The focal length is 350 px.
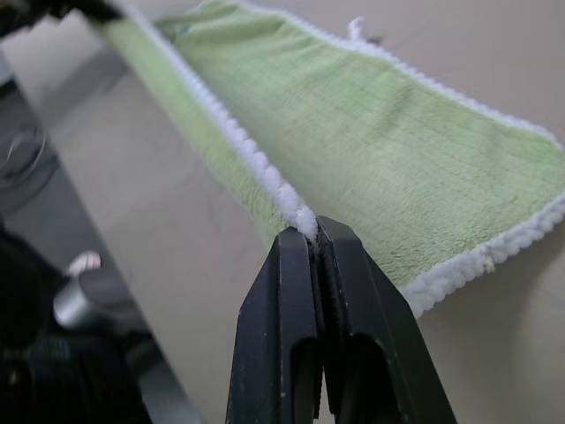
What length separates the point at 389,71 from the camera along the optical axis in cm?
23.4

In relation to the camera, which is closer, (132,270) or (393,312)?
(393,312)

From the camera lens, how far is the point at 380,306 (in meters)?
0.062

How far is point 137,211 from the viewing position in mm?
278

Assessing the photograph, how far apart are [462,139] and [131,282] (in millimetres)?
227

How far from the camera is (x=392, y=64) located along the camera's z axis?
239 mm

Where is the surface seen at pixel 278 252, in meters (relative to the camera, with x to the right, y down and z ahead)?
(0.000, 0.009, 0.073)

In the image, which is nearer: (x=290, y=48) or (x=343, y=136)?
(x=343, y=136)

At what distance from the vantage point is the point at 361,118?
215 mm

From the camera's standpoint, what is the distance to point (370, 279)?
0.066m

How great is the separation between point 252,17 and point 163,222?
204mm

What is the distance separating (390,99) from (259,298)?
18.9cm

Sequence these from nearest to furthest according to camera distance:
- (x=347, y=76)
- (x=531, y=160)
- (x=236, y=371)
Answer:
(x=236, y=371)
(x=531, y=160)
(x=347, y=76)

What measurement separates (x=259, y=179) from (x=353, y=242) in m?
0.043

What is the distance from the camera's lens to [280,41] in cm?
29.3

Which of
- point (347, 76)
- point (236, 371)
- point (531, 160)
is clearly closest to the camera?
point (236, 371)

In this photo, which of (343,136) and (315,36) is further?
(315,36)

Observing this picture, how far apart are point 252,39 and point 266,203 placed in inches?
9.97

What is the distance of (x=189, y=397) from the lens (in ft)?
0.630

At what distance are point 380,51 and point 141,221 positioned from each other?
21.9 centimetres

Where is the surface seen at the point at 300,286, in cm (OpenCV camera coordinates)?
(0.4, 1.4, 6.4)

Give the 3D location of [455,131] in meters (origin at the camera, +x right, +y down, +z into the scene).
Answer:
(0.097, -0.043, 0.189)

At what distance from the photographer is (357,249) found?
72 millimetres
